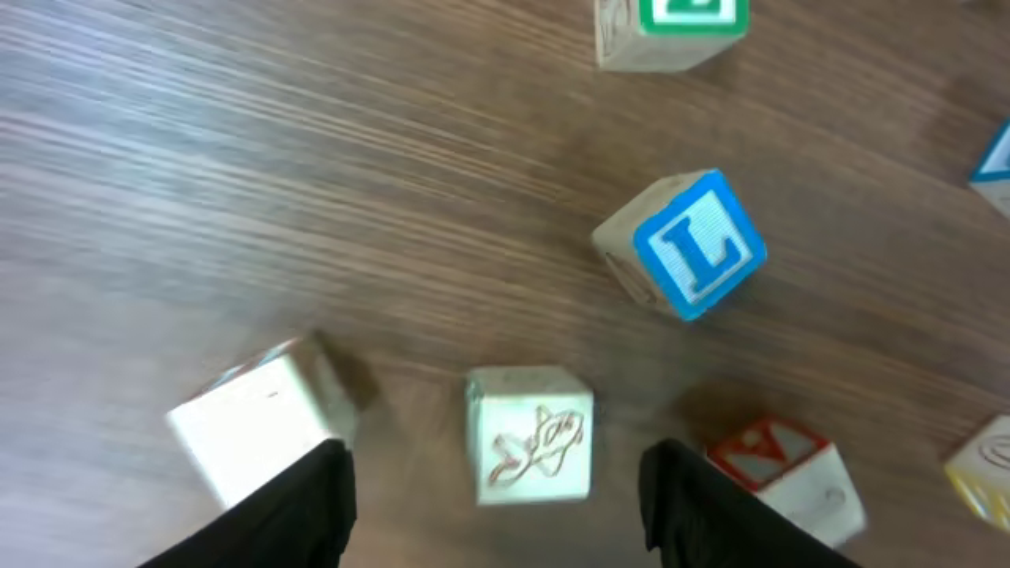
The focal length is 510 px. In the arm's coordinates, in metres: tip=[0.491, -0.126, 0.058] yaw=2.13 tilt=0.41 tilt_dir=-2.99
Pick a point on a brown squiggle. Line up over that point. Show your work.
Brown squiggle: pixel (532, 444)
Where the gripper would land: (478, 405)
Error right in the image ≈ 0.013 m
Error up in the image ≈ -0.011 m
Image right, in the arm's axes = (cos(yaw), sin(yaw)) = (cos(2.13), sin(2.13)) = (-0.531, 0.848)
Image up, in the arm's axes = (-sin(yaw), cos(yaw)) = (-0.848, -0.531)
Move = error right × image right + error up × image up = 0.013 × (-0.531, 0.848) + (-0.011) × (-0.848, -0.531) = (0.002, 0.017) m
Target = tip + move = (0.491, -0.126) + (0.002, 0.017) = (0.493, -0.109) m
Length of the move = √(0.002² + 0.017²) = 0.017 m
Already lined up (within 0.02 m)? 0.017 < 0.02, so yes
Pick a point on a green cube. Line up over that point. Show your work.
Green cube: pixel (671, 24)
Where the gripper would land: (478, 405)
Error right in the image ≈ 0.048 m
Error up in the image ≈ 0.097 m
Image right, in the arm's axes = (cos(yaw), sin(yaw)) = (cos(2.13), sin(2.13)) = (-0.531, 0.848)
Image up, in the arm's axes = (-sin(yaw), cos(yaw)) = (-0.848, -0.531)
Move = error right × image right + error up × image up = 0.048 × (-0.531, 0.848) + 0.097 × (-0.848, -0.531) = (-0.108, -0.011) m
Target = tip + move = (0.491, -0.126) + (-0.108, -0.011) = (0.383, -0.137) m
Length of the move = √((-0.108)² + (-0.011)²) = 0.109 m
Already lined up (within 0.02 m)? 0.109 ≥ 0.02, so no
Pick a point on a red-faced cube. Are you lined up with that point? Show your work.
Red-faced cube: pixel (783, 472)
Where the gripper would land: (478, 405)
Error right in the image ≈ 0.089 m
Error up in the image ≈ -0.024 m
Image right, in the arm's axes = (cos(yaw), sin(yaw)) = (cos(2.13), sin(2.13)) = (-0.531, 0.848)
Image up, in the arm's axes = (-sin(yaw), cos(yaw)) = (-0.848, -0.531)
Move = error right × image right + error up × image up = 0.089 × (-0.531, 0.848) + (-0.024) × (-0.848, -0.531) = (-0.027, 0.088) m
Target = tip + move = (0.491, -0.126) + (-0.027, 0.088) = (0.464, -0.038) m
Length of the move = √((-0.027)² + 0.088²) = 0.092 m
Lined up (within 0.02 m)? 0.092 ≥ 0.02, so no
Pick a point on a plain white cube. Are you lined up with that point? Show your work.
Plain white cube: pixel (259, 425)
Where the gripper would land: (478, 405)
Error right in the image ≈ -0.053 m
Error up in the image ≈ -0.002 m
Image right, in the arm's axes = (cos(yaw), sin(yaw)) = (cos(2.13), sin(2.13)) = (-0.531, 0.848)
Image up, in the arm's axes = (-sin(yaw), cos(yaw)) = (-0.848, -0.531)
Move = error right × image right + error up × image up = -0.053 × (-0.531, 0.848) + (-0.002) × (-0.848, -0.531) = (0.030, -0.044) m
Target = tip + move = (0.491, -0.126) + (0.030, -0.044) = (0.521, -0.170) m
Length of the move = √(0.030² + (-0.044)²) = 0.053 m
Lined up (within 0.02 m)? 0.053 ≥ 0.02, so no
